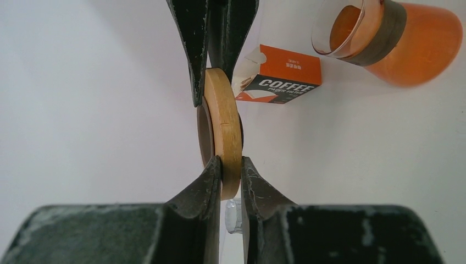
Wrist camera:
In gripper-forward terms, how far away is the orange box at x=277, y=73 from the tips? Use centimetres. Format: JSON
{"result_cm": 25.1}
Relative to where the hand is now, is the orange box left or right? Format: JSON
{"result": "right"}
